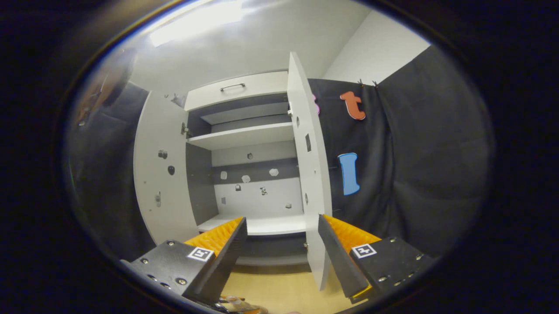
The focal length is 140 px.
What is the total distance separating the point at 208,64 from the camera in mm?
1425

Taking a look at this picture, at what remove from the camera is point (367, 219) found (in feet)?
2.710

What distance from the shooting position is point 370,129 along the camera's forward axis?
34.37 inches

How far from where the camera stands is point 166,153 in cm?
37.1

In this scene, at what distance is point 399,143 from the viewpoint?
2.497 ft

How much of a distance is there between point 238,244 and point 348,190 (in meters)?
0.907

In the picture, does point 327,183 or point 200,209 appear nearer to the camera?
point 327,183

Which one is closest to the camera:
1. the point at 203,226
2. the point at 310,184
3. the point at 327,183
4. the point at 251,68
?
the point at 327,183

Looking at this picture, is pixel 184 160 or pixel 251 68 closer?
pixel 184 160

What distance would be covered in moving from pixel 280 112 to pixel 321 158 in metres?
0.613

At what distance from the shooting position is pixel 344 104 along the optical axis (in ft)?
2.934

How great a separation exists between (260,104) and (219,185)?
580 mm

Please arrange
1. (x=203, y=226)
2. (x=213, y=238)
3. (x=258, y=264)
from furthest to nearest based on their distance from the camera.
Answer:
1. (x=203, y=226)
2. (x=258, y=264)
3. (x=213, y=238)

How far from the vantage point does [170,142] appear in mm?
400

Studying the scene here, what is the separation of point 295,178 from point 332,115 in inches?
21.93

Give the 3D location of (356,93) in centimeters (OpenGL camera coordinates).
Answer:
(63.5, 62.7, -91.2)

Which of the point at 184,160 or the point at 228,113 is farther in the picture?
the point at 228,113

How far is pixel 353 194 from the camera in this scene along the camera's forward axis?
844mm

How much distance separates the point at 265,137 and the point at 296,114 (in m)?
0.287

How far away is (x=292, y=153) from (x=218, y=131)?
483 millimetres

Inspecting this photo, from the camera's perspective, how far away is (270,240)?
2.116 feet

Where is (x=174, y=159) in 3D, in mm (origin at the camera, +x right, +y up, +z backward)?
(-400, 4, -423)

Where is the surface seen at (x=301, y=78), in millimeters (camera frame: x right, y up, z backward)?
(45, 199, -250)
